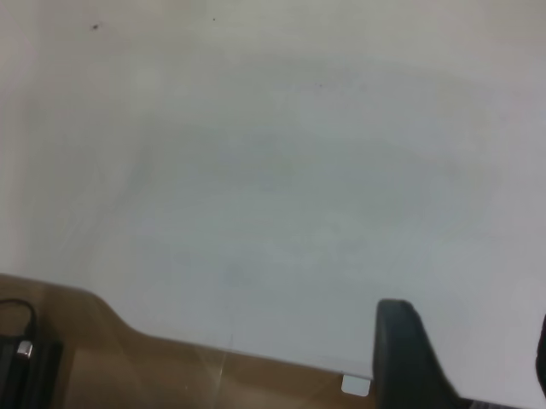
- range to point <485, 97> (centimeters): 46.8
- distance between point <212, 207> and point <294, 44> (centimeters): 17.7
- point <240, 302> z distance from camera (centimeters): 41.1
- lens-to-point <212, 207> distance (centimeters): 43.8
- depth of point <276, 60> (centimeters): 48.5
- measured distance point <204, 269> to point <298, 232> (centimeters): 8.3
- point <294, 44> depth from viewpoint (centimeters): 49.0
